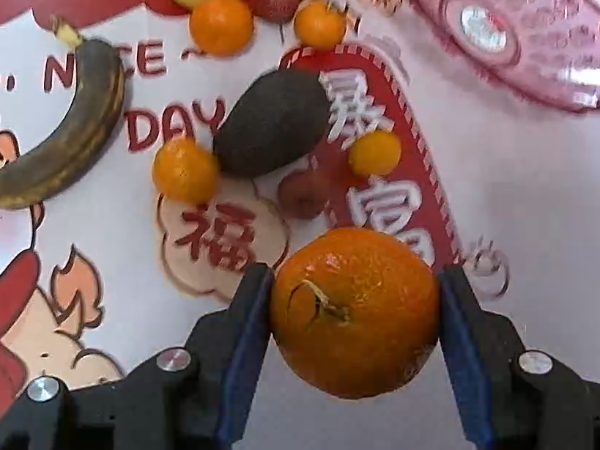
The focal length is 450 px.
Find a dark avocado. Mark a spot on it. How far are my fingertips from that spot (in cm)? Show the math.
Where the fingertips would meet: pixel (346, 281), depth: about 13.1 cm
Dark avocado: pixel (278, 120), depth: about 26.0 cm
Ahead = object depth - fingertip depth = 26.0 - 13.1 = 12.9 cm
Right of the fingertips: about -4.0 cm
Down from the fingertips: about -6.0 cm
Straight-line distance = sqrt(ahead^2 + right^2 + down^2) = sqrt(12.9^2 + (-4.0)^2 + (-6.0)^2) = 14.8 cm
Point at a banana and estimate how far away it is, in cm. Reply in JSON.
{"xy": [47, 170], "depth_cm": 21.9}
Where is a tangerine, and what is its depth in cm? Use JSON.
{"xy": [356, 299], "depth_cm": 9.6}
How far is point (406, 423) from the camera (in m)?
0.253
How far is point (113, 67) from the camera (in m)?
0.259
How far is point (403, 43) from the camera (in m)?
0.387
